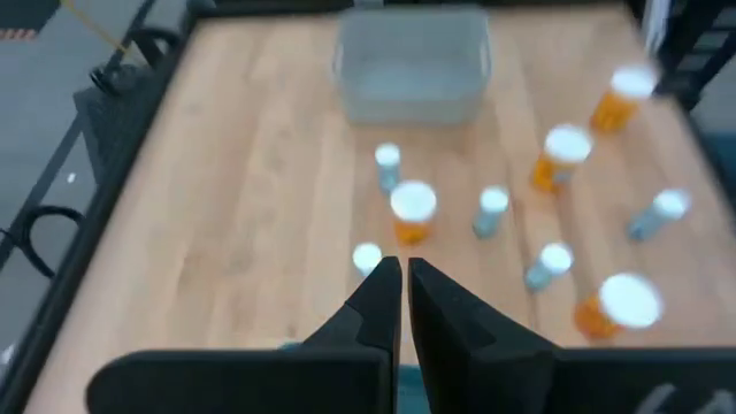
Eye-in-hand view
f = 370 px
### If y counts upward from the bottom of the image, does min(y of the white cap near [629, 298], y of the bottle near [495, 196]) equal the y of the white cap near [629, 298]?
Yes

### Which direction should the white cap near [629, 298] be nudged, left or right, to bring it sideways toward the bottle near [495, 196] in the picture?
Left

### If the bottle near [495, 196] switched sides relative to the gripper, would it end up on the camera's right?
No

